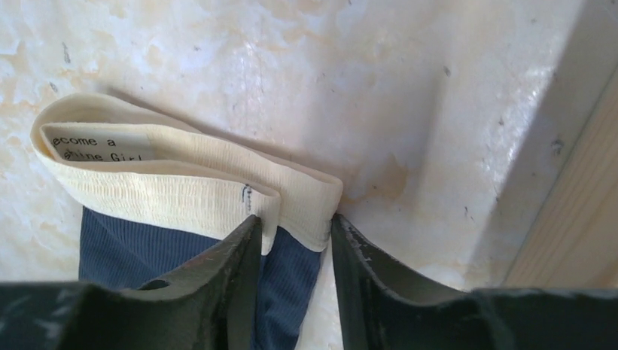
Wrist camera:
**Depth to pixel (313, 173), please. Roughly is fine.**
Approximately 0.14m.

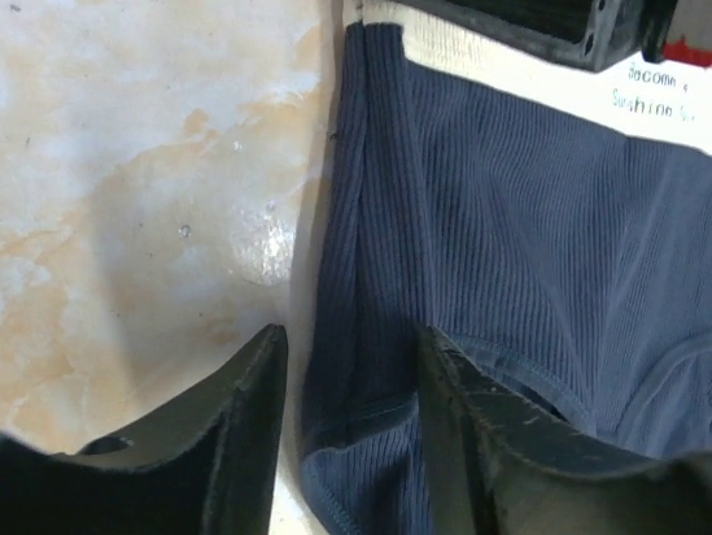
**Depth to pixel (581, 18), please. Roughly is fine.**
Approximately 0.09m.

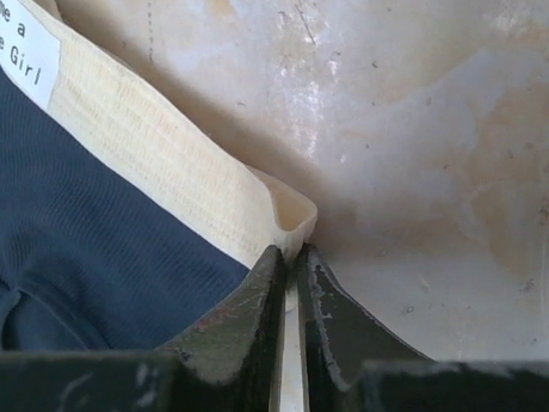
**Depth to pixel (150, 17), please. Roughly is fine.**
Approximately 0.15m.

